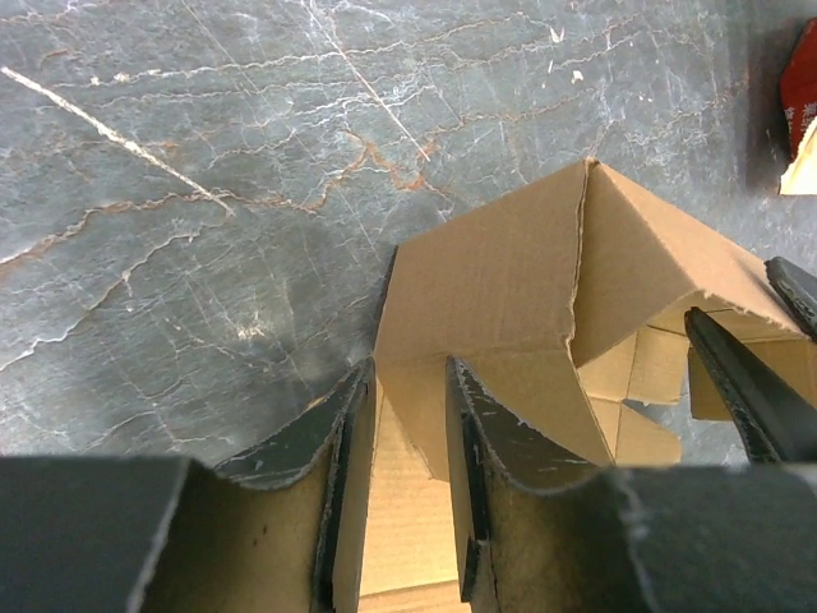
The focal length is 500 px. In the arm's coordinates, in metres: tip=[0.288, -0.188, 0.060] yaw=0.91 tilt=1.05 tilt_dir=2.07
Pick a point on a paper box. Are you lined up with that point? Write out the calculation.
Paper box: at (559, 287)
Where the gripper would land if lowered straight down: (333, 364)
Offset right in the image: about 0.023 m
Offset up in the image: about 0.024 m
Image right, in the arm's axes = (cos(yaw), sin(yaw)) = (cos(0.91), sin(0.91)) = (0.614, 0.790)
Image up, in the arm's axes = (-sin(yaw), cos(yaw)) = (-0.790, 0.614)
Move = offset right * image right + offset up * image up = 0.023 * (0.614, 0.790) + 0.024 * (-0.790, 0.614) = (-0.005, 0.033) m
New position = tip + move = (0.288, -0.188) + (-0.005, 0.033) = (0.283, -0.155) m
Distance to move = sqrt((-0.005)^2 + 0.033^2) = 0.033 m
Lined up (within 0.02 m)? 0.033 >= 0.02, so no
